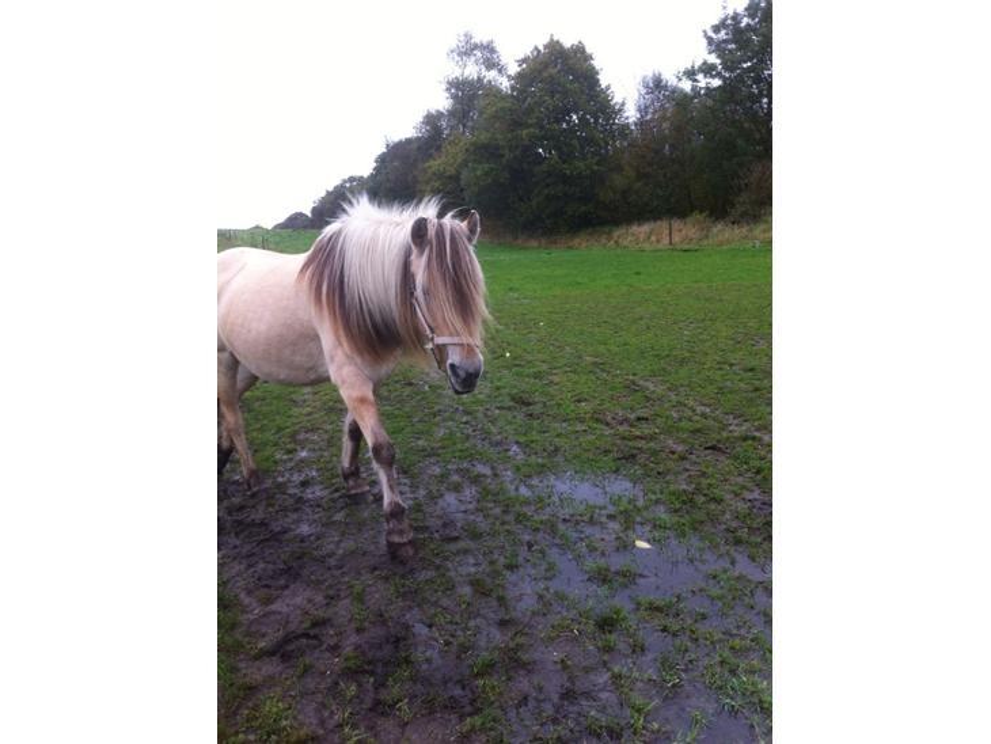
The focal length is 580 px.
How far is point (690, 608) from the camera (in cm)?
198.3
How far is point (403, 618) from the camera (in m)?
2.09
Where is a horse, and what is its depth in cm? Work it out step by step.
Position in the image: (350, 327)
Edge pixels: (217, 458), (473, 211)
Span in pixels = sqrt((473 - 217)^2 + (458 - 211)^2) = 356 px
Real span: about 155.0 cm
Distance = focal length * real span / span in pixels = 580 * 155.0 / 356 = 252.5 cm
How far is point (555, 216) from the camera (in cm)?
258.3
